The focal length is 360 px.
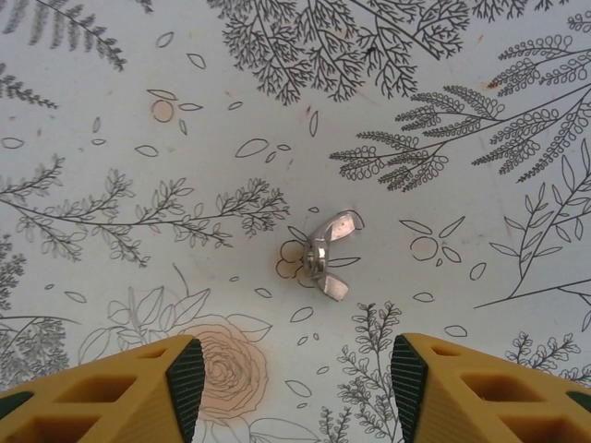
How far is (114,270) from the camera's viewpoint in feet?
0.43

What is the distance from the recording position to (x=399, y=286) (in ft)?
0.38

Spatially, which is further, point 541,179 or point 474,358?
point 541,179

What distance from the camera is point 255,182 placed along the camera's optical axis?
0.385 ft

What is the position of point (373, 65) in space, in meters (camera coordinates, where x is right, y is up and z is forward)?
(0.023, 0.046, 0.106)

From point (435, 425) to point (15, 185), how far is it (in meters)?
0.15

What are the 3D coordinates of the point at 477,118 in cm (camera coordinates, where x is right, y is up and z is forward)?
(5.2, 2.9, 10.4)

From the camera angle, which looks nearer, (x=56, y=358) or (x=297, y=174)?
(x=297, y=174)

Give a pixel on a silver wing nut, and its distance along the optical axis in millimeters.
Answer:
[325,257], 107 millimeters

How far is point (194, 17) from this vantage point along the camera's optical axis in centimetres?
11.1

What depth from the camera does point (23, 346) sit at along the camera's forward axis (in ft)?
0.47

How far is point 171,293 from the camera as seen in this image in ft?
0.42

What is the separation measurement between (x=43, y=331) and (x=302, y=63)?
0.455 ft

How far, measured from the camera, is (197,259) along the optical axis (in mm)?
125

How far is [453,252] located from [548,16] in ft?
0.23

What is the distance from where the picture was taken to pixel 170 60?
0.375ft

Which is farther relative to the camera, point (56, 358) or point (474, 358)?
point (56, 358)

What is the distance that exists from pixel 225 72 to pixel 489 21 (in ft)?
0.25
